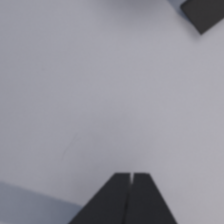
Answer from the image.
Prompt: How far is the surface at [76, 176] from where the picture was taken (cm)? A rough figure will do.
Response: 35 cm

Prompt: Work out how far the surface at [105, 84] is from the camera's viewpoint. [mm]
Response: 280 mm

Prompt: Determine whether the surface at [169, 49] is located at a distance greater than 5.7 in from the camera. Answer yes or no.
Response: Yes

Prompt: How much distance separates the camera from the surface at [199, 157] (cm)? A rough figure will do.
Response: 30 cm

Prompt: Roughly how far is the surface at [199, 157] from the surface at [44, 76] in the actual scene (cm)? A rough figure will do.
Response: 18 cm

